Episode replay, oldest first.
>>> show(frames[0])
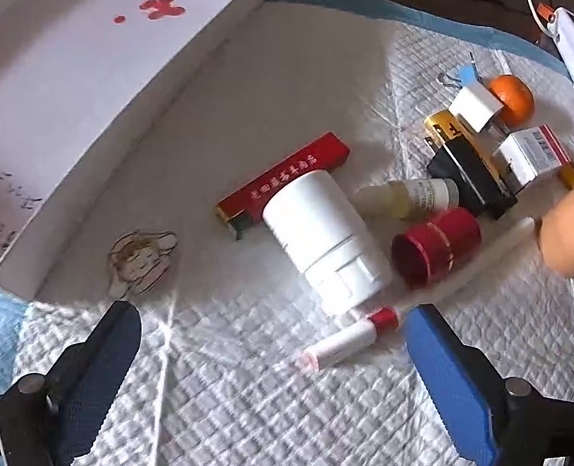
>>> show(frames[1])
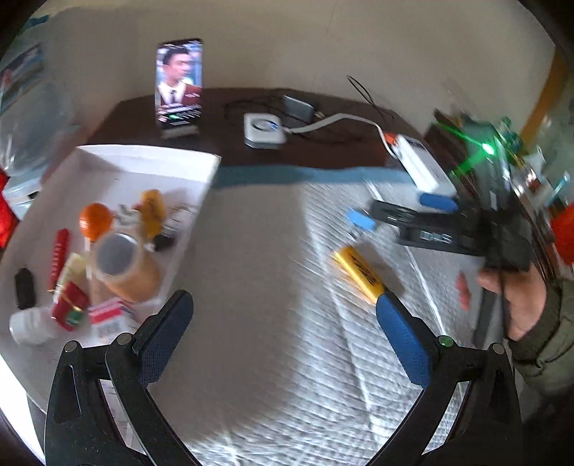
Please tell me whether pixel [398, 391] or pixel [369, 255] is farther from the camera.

pixel [369, 255]

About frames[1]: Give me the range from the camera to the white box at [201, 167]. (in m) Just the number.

0.239

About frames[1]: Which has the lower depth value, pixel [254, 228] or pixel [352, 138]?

pixel [254, 228]

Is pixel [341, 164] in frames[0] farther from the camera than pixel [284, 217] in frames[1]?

nope

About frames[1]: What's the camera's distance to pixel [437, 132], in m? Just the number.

0.671

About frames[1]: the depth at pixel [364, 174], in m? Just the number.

0.321

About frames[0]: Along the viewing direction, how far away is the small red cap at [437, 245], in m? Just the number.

0.167

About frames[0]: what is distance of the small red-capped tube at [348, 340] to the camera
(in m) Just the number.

0.162

